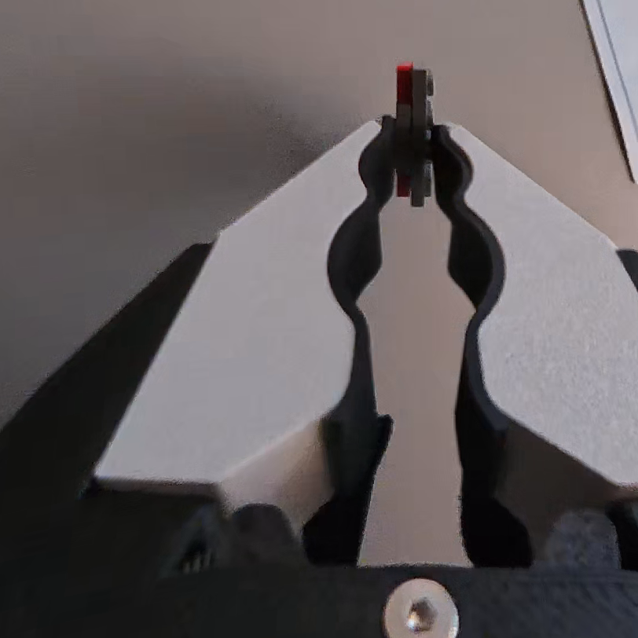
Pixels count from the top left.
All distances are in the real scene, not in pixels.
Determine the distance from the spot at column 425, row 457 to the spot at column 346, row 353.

Approx. 115 millimeters.

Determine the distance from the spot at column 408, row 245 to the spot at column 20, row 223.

Approx. 95 millimeters.

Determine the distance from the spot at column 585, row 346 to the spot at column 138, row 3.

Approx. 134 millimeters.

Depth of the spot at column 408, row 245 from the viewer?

Approx. 178 millimeters.

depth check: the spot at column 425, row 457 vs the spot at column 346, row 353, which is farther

The spot at column 425, row 457.

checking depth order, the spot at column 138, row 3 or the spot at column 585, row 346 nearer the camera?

The spot at column 585, row 346.

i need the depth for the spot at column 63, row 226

Approx. 155 millimeters.

